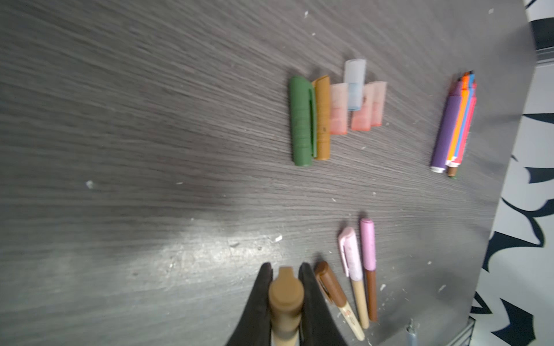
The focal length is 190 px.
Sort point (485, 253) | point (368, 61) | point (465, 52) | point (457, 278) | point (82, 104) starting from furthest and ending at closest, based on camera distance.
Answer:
point (485, 253)
point (457, 278)
point (465, 52)
point (368, 61)
point (82, 104)

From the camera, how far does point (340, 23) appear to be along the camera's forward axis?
0.152 meters

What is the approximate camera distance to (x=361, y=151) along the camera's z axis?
18.9cm

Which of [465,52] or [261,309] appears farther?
[465,52]

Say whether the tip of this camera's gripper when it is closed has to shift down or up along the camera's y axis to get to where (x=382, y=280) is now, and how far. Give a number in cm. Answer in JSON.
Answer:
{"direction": "down", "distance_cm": 9.0}

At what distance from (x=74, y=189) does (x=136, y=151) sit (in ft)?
0.093

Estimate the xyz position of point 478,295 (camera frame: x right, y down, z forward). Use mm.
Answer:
(582, 368, 581)

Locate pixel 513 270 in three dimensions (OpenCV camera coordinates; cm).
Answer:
(63.2, 27.3, 53.4)

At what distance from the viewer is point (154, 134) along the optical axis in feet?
0.329

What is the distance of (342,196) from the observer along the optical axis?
0.609 ft

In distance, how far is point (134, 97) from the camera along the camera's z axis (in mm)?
94

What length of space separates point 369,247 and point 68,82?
24.6 cm

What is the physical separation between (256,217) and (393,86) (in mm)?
184

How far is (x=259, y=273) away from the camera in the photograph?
0.084 metres

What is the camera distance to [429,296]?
0.351 meters

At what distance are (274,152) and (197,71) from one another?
6.5 centimetres

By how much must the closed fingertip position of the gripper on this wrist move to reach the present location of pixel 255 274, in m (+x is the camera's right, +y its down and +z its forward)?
(-0.021, 0.027, 0.052)

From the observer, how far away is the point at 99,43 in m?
0.085

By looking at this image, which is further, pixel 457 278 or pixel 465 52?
pixel 457 278

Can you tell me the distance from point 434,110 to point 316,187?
0.694ft

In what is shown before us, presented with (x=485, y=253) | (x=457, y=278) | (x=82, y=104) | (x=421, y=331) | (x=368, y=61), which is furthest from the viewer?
(x=485, y=253)

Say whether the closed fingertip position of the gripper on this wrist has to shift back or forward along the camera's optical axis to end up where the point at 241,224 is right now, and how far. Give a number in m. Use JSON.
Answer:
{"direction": "forward", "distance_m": 0.039}

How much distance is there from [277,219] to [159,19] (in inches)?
5.18

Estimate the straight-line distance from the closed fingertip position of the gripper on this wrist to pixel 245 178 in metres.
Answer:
0.061

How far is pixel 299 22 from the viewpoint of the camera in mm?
133

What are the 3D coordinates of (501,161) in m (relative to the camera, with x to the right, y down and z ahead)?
(0.541, -0.007, 0.481)
